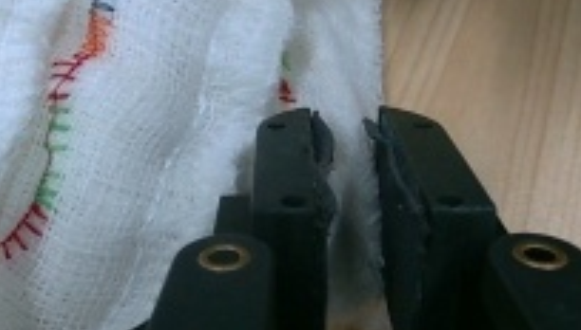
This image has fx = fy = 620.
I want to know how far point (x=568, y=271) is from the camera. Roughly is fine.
7 cm.
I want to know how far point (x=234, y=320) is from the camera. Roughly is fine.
6 cm.
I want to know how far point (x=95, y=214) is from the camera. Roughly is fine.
9 cm.
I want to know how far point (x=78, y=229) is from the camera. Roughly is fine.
9 cm.
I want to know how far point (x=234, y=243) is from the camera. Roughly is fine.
7 cm.
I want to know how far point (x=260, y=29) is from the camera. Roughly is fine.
10 cm.
